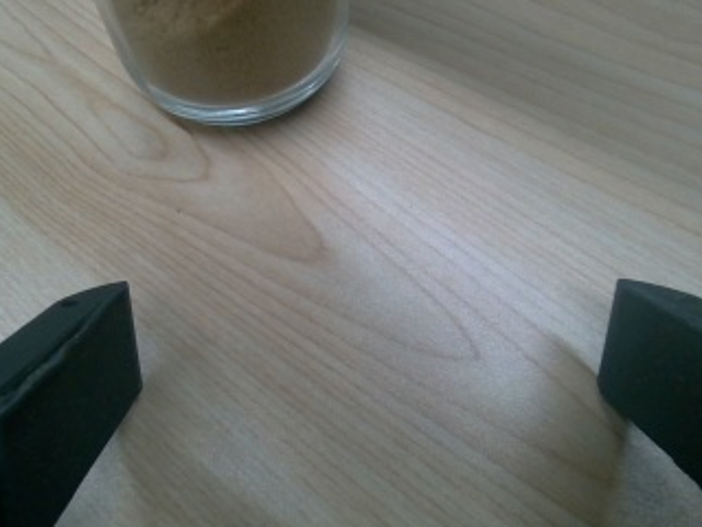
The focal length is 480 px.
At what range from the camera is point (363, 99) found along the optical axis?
0.163m

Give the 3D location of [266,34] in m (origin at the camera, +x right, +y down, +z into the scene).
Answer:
(-0.023, -0.061, 0.125)

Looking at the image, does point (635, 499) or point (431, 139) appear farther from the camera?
point (431, 139)

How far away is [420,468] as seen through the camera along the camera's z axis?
0.361ft

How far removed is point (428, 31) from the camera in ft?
0.594

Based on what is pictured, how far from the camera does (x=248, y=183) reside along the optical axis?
14.4 cm

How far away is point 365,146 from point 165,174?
6.3 centimetres

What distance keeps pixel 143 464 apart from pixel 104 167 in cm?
9.2

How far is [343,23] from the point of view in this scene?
15.0 cm

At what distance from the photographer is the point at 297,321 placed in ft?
0.408

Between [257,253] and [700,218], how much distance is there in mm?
132

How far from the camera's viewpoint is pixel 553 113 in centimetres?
16.5

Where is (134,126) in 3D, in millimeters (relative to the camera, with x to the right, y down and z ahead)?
(-71, -45, 151)

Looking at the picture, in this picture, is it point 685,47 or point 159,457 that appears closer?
point 159,457

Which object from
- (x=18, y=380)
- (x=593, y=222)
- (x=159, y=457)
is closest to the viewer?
(x=18, y=380)

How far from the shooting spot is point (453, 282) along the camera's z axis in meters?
0.133

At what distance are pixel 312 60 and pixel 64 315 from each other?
4.13 inches

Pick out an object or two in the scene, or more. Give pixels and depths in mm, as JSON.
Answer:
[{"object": "brown-powder jar", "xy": [231, 51], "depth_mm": 125}]
